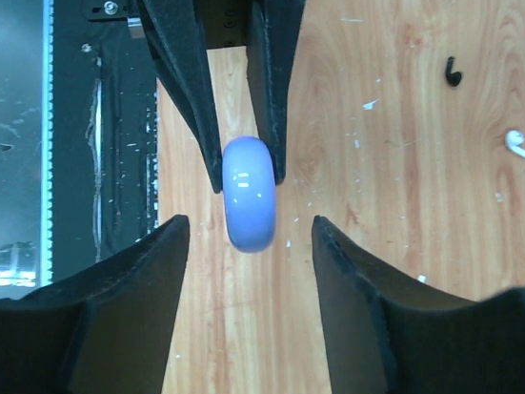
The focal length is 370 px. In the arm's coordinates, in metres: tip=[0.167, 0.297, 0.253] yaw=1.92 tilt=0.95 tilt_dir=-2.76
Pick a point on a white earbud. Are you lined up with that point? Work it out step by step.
White earbud: pixel (514, 138)
Where the gripper would land if it went straight down: (249, 225)
Error right in the image: about 0.250 m
Error up in the image: about 0.077 m
Image right, in the arm's axes = (cos(yaw), sin(yaw)) = (cos(1.92), sin(1.92)) = (-0.342, 0.940)
Image up, in the arm's axes = (-sin(yaw), cos(yaw)) = (-0.940, -0.342)
Move = error right * image right + error up * image up = 0.250 * (-0.342, 0.940) + 0.077 * (-0.940, -0.342) = (-0.158, 0.209) m
New position = tip + move = (0.167, 0.297) + (-0.158, 0.209) = (0.009, 0.506) m
Distance to move = sqrt((-0.158)^2 + 0.209^2) = 0.262 m
Lined up (within 0.02 m)? 0.262 >= 0.02, so no
